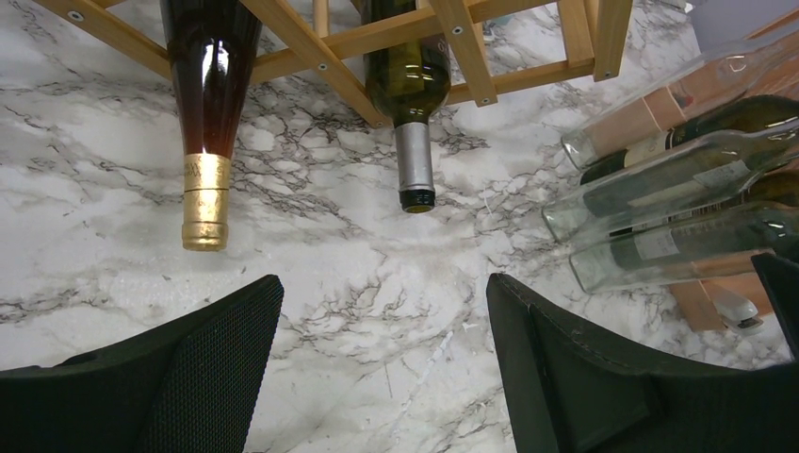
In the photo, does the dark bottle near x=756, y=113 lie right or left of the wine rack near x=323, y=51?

Right

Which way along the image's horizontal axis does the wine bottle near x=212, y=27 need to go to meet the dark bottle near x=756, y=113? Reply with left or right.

Right

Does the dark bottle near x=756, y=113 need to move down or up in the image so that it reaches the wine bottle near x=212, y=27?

Up

